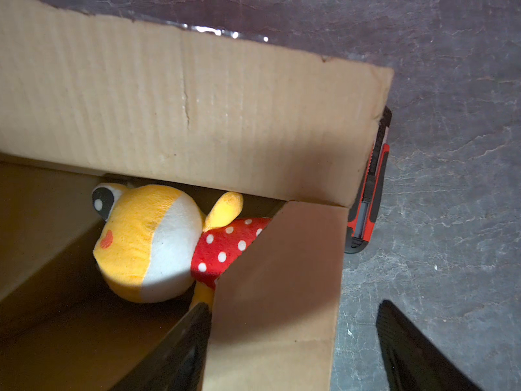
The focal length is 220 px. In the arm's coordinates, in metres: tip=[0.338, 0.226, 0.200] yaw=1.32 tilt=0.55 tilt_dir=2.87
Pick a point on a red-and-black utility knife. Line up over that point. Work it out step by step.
Red-and-black utility knife: at (365, 208)
Where the gripper would land: (286, 244)
Error right in the picture ~ 0.099 m
Error up in the picture ~ 0.042 m
Picture right, in the arm's axes = (cos(yaw), sin(yaw)) = (cos(1.32), sin(1.32)) = (0.248, 0.969)
Picture up, in the arm's axes = (-sin(yaw), cos(yaw)) = (-0.969, 0.248)
Move = error right * picture right + error up * picture up = 0.099 * (0.248, 0.969) + 0.042 * (-0.969, 0.248) = (-0.016, 0.106) m
New position = tip + move = (0.338, 0.226) + (-0.016, 0.106) = (0.322, 0.332) m
Distance to move = sqrt((-0.016)**2 + 0.106**2) = 0.107 m
Lined up before moving (within 0.02 m)? 0.107 >= 0.02, so no
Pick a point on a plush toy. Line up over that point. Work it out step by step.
Plush toy: at (163, 246)
Where the gripper would land: (286, 244)
Error right in the picture ~ -0.103 m
Error up in the picture ~ 0.013 m
Picture right, in the arm's axes = (cos(yaw), sin(yaw)) = (cos(1.32), sin(1.32)) = (0.248, 0.969)
Picture up, in the arm's axes = (-sin(yaw), cos(yaw)) = (-0.969, 0.248)
Move = error right * picture right + error up * picture up = -0.103 * (0.248, 0.969) + 0.013 * (-0.969, 0.248) = (-0.038, -0.097) m
New position = tip + move = (0.338, 0.226) + (-0.038, -0.097) = (0.300, 0.129) m
Distance to move = sqrt((-0.038)**2 + (-0.097)**2) = 0.104 m
Lined up before moving (within 0.02 m)? 0.104 >= 0.02, so no
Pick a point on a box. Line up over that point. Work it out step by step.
Box: at (124, 98)
Where the gripper would land: (286, 244)
Error right in the picture ~ -0.077 m
Error up in the picture ~ 0.091 m
Picture right, in the arm's axes = (cos(yaw), sin(yaw)) = (cos(1.32), sin(1.32)) = (0.248, 0.969)
Picture up, in the arm's axes = (-sin(yaw), cos(yaw)) = (-0.969, 0.248)
Move = error right * picture right + error up * picture up = -0.077 * (0.248, 0.969) + 0.091 * (-0.969, 0.248) = (-0.107, -0.052) m
New position = tip + move = (0.338, 0.226) + (-0.107, -0.052) = (0.231, 0.174) m
Distance to move = sqrt((-0.107)**2 + (-0.052)**2) = 0.119 m
Lined up before moving (within 0.02 m)? 0.119 >= 0.02, so no
